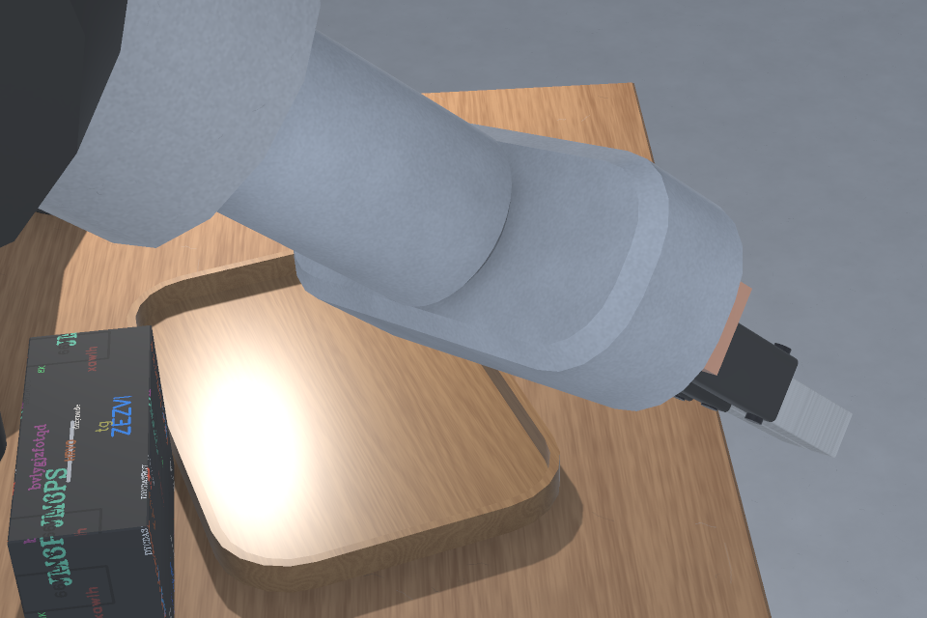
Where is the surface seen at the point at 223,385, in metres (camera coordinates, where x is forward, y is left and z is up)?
(1.079, 0.141, -0.045)

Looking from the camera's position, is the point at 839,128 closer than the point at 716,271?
No

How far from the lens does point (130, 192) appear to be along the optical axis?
333mm

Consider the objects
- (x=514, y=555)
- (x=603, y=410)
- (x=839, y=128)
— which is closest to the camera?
(x=514, y=555)

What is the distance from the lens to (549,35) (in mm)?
2762

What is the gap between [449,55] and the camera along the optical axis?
107.07 inches

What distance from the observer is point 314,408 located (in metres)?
1.06

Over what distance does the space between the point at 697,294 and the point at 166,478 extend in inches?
24.82

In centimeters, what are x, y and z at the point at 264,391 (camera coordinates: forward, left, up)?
(107.3, 11.6, -4.8)

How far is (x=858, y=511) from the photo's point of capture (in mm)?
1877

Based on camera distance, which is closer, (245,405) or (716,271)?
(716,271)

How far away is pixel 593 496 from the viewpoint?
3.258 feet

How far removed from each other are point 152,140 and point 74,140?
41mm

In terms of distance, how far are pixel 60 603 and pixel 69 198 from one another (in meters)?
0.56

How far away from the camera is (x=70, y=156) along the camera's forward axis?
285mm

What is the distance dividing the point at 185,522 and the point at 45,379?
0.377 ft

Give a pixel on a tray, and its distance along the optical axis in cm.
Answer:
[333,432], 104.1 cm

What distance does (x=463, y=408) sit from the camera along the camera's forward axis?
1.05 m
